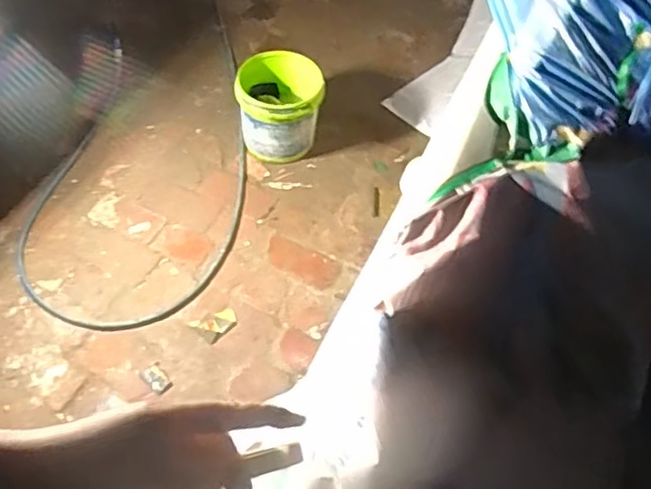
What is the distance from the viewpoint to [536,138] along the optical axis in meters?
0.641

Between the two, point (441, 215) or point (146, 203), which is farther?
point (146, 203)

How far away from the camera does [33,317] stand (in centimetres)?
152.5

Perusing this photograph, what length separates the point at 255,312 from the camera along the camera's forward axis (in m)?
1.600

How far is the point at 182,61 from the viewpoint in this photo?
6.713ft

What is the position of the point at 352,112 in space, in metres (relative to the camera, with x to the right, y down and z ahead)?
(0.089, -0.442, 2.013)

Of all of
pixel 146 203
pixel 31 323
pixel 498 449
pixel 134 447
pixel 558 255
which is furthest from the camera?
pixel 146 203

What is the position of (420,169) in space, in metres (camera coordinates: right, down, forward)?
(0.122, -0.098, 0.794)

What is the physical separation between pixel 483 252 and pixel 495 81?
0.794 ft

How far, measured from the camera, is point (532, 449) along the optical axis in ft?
1.556

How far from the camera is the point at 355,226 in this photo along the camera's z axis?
1.761 m

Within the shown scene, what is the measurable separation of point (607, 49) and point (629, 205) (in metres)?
0.168

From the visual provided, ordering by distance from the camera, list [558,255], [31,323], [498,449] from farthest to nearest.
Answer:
[31,323] → [558,255] → [498,449]

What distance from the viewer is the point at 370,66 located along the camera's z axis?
216.4 centimetres

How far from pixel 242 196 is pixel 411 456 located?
1362mm

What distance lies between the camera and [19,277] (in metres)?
1.574

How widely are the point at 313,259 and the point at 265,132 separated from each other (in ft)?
1.298

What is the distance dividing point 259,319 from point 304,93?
0.712 metres

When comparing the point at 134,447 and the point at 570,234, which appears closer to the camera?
the point at 134,447

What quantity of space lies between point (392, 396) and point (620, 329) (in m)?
0.189

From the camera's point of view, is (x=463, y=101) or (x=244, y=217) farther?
(x=244, y=217)

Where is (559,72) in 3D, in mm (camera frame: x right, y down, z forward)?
(245, -181, 640)

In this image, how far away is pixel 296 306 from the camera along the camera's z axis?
1618 mm
